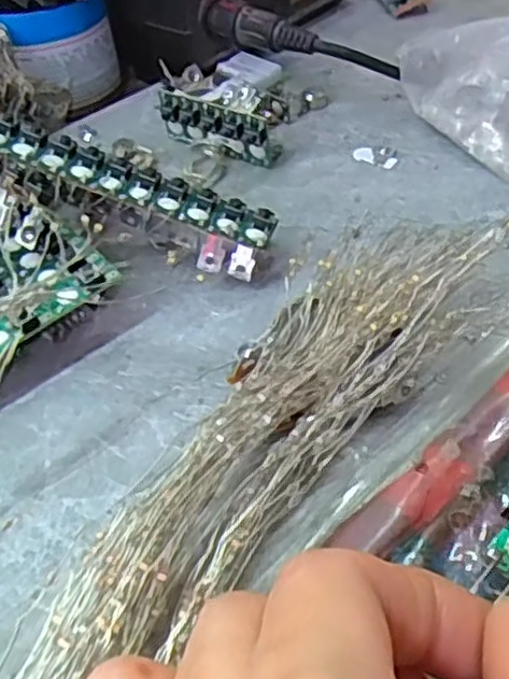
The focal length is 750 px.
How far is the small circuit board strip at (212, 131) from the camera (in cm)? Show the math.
Edge pixels: (158, 110), (281, 148)
Real size ≈ 4.8 cm
Size in pixels = √((281 - 158)² + (148 - 110)²) = 129 px
Depth = focal length × real size / size in pixels = 750 × 4.8 / 129 = 27.9 cm
